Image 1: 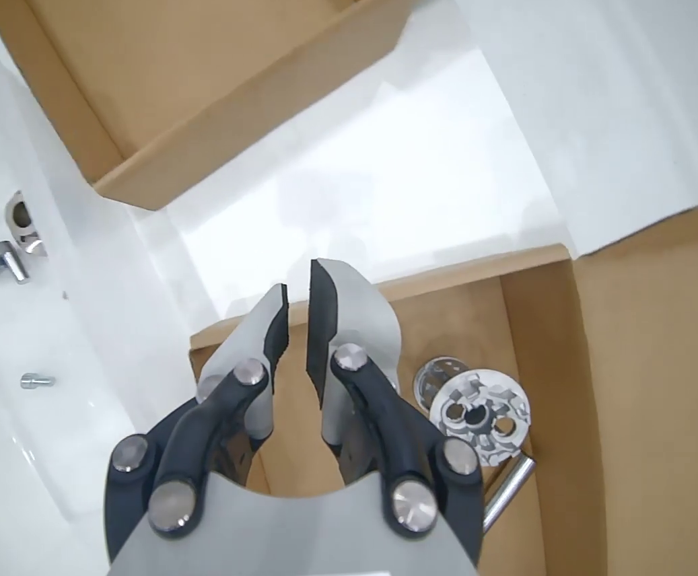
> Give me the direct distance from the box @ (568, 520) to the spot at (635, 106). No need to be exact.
Roughly 307 mm
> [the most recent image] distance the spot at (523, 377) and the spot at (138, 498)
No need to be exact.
Roughly 247 mm
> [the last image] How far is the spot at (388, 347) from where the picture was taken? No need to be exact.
Roughly 97 mm
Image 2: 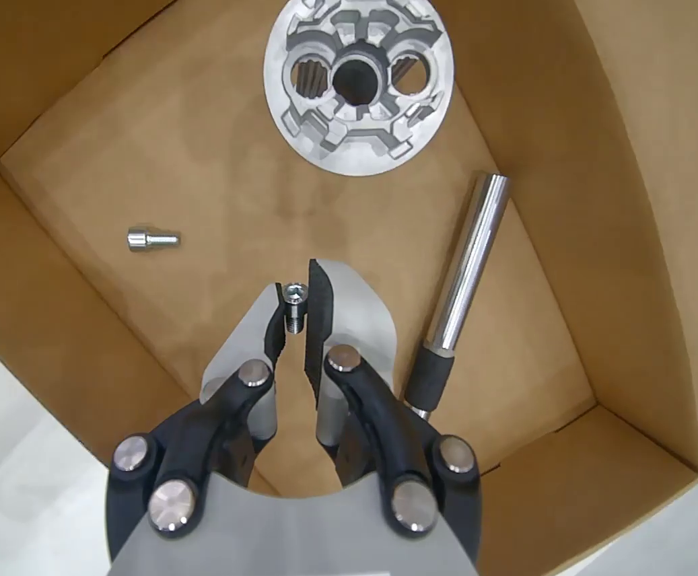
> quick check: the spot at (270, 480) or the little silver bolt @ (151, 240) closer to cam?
The little silver bolt @ (151, 240)
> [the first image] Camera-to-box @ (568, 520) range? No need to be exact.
Roughly 238 mm
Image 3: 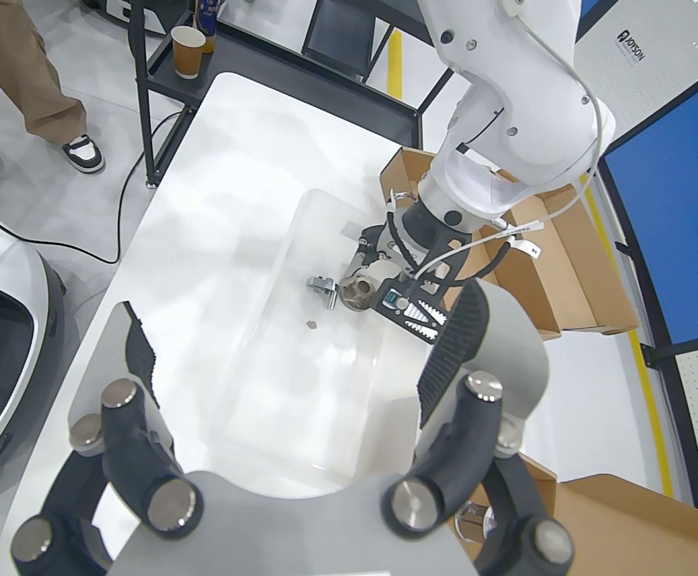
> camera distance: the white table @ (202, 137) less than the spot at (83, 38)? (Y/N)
Y
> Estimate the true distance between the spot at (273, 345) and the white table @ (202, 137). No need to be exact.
Roughly 307 mm
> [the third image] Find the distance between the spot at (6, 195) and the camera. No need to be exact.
Roughly 751 mm
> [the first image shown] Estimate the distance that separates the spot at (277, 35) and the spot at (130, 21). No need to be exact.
Roughly 113 mm
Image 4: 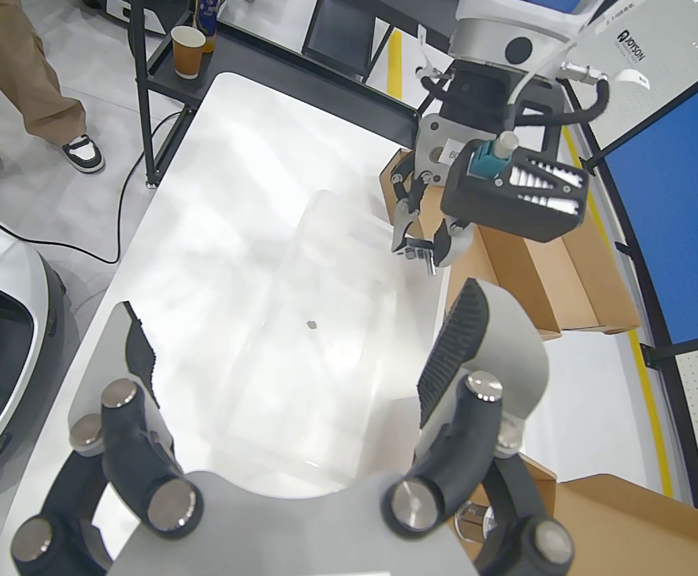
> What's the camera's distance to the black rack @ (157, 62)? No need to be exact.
Roughly 660 mm
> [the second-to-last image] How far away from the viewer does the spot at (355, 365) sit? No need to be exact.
Roughly 413 mm
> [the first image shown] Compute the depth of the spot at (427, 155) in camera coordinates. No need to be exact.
Roughly 234 mm
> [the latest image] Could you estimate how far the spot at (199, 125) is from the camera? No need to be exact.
Roughly 421 mm
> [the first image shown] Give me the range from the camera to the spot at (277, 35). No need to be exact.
Roughly 212 mm
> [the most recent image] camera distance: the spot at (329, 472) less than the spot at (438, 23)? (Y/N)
Y
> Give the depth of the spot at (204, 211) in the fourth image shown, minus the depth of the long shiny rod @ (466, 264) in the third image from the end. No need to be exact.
221 mm
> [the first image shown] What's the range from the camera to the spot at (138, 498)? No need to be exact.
Roughly 61 mm
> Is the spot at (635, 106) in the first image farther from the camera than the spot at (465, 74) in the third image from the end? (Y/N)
Y
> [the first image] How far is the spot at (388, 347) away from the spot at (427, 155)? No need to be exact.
Roughly 184 mm
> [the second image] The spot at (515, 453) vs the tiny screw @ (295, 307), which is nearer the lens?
The tiny screw @ (295, 307)
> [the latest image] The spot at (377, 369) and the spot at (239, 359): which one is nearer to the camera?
The spot at (239, 359)
